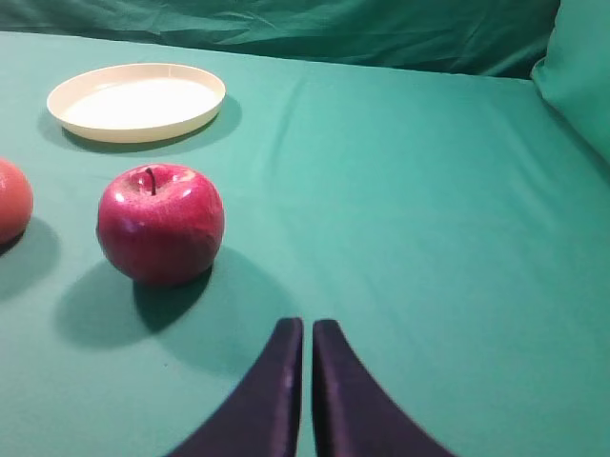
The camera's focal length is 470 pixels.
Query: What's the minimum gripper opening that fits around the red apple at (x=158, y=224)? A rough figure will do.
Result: 8 centimetres.
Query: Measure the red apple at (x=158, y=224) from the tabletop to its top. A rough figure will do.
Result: 7 centimetres.
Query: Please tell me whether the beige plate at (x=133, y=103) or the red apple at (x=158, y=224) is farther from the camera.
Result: The beige plate.
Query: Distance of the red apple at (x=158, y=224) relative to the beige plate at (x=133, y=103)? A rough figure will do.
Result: 33 centimetres.
